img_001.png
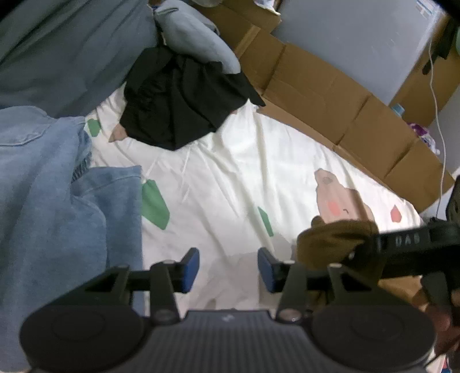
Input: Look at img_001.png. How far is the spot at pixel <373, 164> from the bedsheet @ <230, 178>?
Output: 0.534 metres
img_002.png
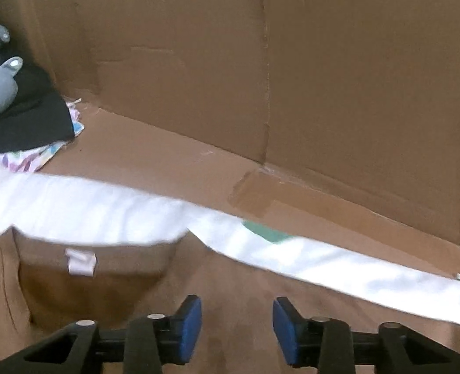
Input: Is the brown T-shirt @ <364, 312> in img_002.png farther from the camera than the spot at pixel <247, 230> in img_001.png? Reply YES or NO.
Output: NO
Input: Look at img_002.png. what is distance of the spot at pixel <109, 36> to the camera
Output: 0.376 metres
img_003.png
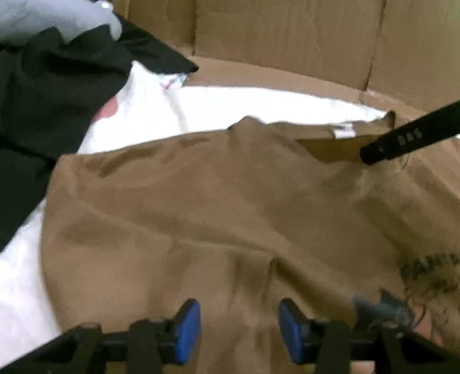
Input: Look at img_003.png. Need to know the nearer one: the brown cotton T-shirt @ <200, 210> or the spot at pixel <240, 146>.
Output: The brown cotton T-shirt @ <200, 210>
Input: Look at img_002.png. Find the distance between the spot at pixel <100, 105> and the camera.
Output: 0.487 metres
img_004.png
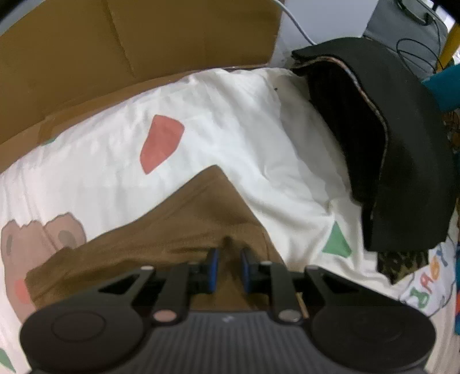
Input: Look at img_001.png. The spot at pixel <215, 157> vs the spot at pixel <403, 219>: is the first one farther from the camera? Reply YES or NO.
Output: NO
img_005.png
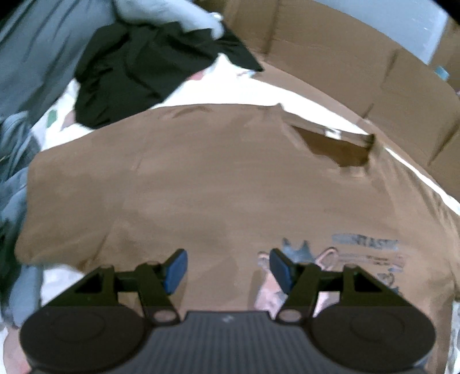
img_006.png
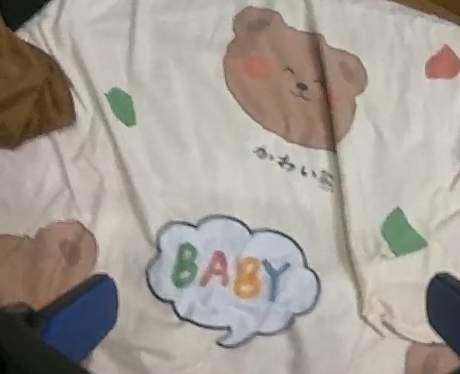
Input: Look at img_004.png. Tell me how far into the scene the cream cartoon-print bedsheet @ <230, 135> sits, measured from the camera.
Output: 0.240 metres
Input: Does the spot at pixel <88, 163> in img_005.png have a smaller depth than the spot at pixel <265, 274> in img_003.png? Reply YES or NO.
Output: NO
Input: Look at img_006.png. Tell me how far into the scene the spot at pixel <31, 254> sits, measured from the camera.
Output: 0.480 metres
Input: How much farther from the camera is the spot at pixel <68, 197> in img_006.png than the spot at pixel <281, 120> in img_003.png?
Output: 0.179 metres
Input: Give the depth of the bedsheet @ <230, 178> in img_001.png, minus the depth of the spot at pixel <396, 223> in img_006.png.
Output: -0.188 metres
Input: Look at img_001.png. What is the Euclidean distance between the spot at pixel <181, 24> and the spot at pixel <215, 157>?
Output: 0.306 metres
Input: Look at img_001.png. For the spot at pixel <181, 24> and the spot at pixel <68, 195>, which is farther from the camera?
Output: The spot at pixel <181, 24>
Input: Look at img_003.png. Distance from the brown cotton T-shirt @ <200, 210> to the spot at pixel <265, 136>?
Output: 0.103 metres
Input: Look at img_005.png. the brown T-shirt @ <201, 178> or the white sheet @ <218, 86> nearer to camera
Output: The brown T-shirt
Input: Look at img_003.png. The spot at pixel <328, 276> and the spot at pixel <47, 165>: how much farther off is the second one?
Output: 0.036 metres
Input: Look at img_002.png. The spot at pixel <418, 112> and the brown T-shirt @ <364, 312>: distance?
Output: 0.148 metres
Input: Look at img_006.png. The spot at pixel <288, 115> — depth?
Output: 0.593 metres
